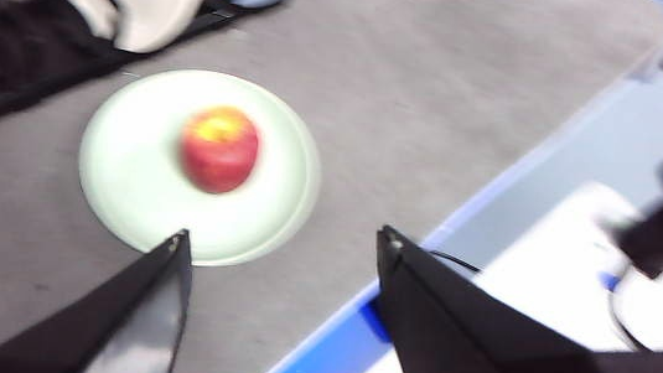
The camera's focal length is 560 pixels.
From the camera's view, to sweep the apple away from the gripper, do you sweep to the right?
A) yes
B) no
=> B) no
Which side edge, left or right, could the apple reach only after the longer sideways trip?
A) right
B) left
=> A) right
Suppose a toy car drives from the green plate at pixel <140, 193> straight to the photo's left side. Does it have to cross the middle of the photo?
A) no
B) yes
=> A) no
